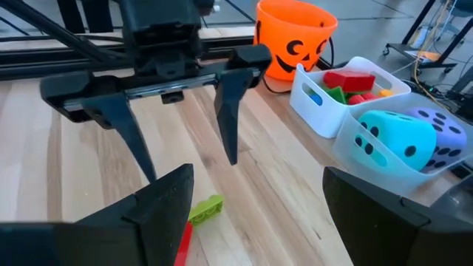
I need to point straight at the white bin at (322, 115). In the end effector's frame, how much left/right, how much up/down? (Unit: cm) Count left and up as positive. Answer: [-14, -6]
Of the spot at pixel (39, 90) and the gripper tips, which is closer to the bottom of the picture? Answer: the gripper tips
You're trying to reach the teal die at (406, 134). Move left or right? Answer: right
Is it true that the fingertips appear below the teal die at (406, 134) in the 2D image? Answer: yes
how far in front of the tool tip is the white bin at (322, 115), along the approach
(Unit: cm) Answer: 30
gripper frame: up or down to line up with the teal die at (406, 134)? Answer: down
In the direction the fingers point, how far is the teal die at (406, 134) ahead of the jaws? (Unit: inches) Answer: 8
